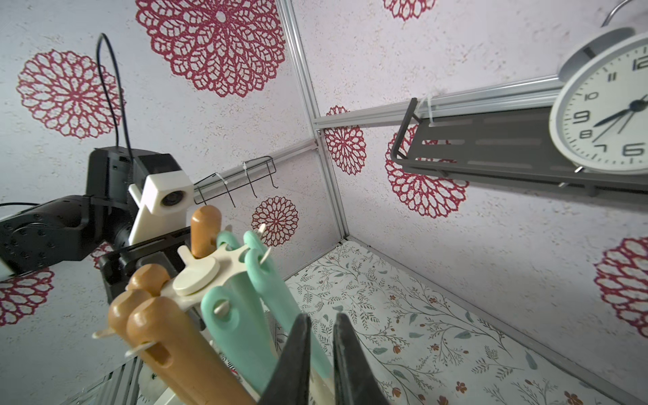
> Camera distance of the spot at column 527, row 363 in millimetres? Answer in JSON.
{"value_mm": 392}
> The spot at column 430, row 32 is it farther from camera than the spot at column 359, row 82? Answer in JSON.
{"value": false}
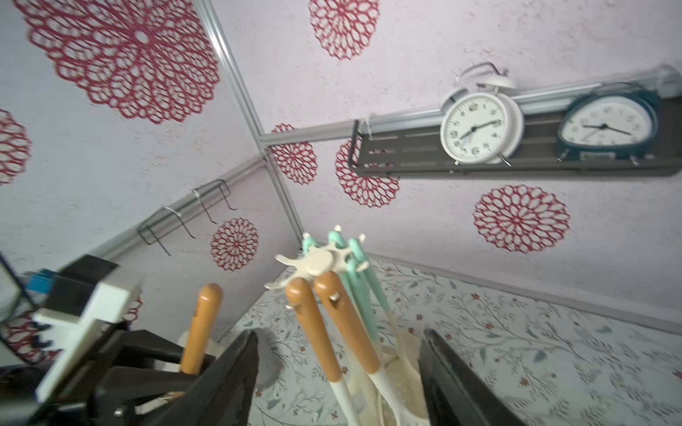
> Camera distance of the spot at column 445, row 300 in millimetres? Answer in JSON.
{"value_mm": 612}
> The spot at column 549, row 301 is it farther from camera than the spot at column 580, row 63? Answer in JSON.
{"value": true}
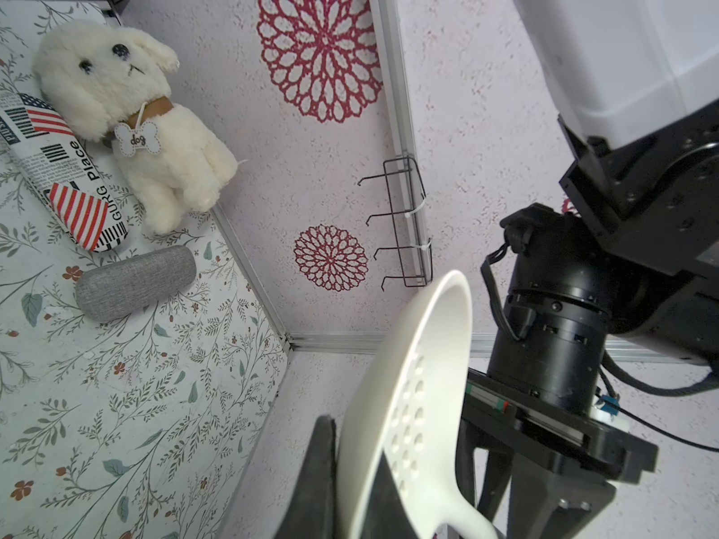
> Camera distance of the spot at column 54, row 123 in millimetres? Answer in JSON.
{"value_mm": 304}
> The spot at column 66, row 390 is it farther from camera than the spot at column 551, row 337? Answer in JSON.
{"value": true}
